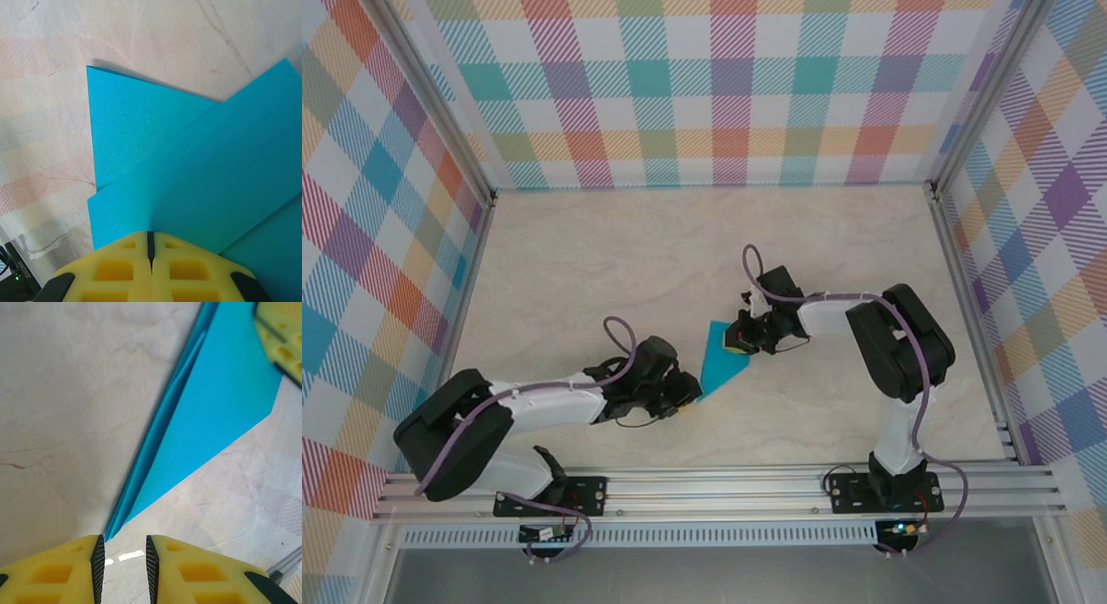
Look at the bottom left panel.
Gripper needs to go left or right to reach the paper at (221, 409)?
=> right
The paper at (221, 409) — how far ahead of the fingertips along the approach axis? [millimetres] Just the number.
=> 59
